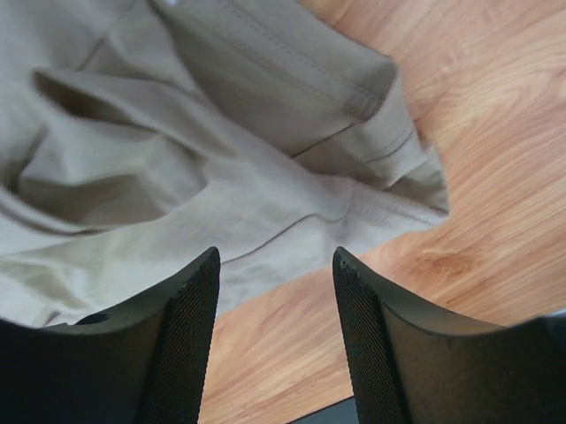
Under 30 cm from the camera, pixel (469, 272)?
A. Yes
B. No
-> A.
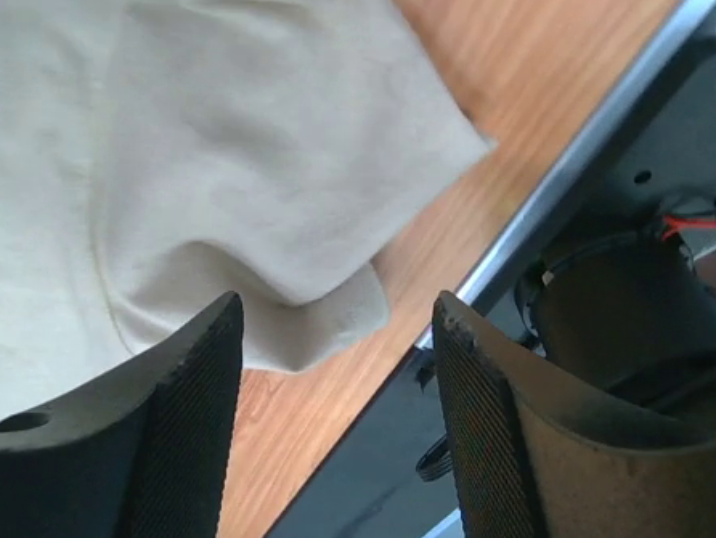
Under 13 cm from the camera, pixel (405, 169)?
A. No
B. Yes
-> A.
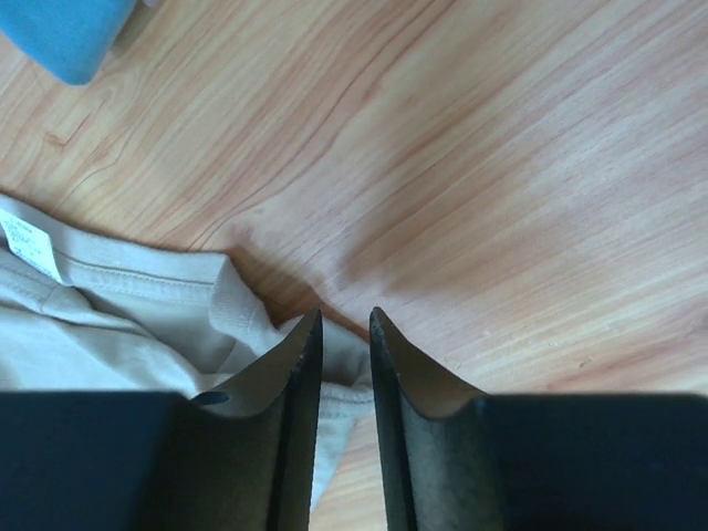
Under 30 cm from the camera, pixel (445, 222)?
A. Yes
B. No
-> A.
